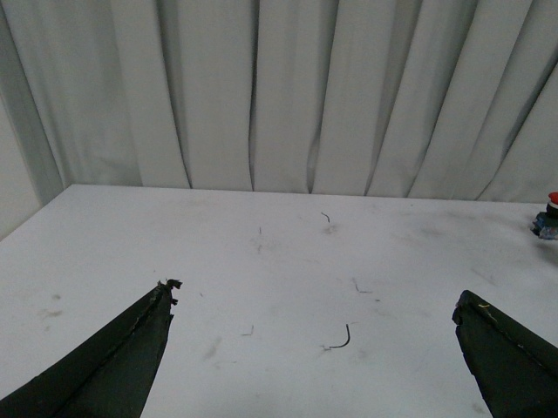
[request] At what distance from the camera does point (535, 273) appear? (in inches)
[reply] 20.2 inches.
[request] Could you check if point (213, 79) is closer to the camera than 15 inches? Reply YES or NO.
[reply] NO.
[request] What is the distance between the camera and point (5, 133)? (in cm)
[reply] 52.7 centimeters.
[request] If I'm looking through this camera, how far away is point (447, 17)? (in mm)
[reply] 495 millimeters.
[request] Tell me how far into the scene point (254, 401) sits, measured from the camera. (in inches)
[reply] 12.7 inches.
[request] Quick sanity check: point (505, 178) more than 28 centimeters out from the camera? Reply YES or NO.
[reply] YES.
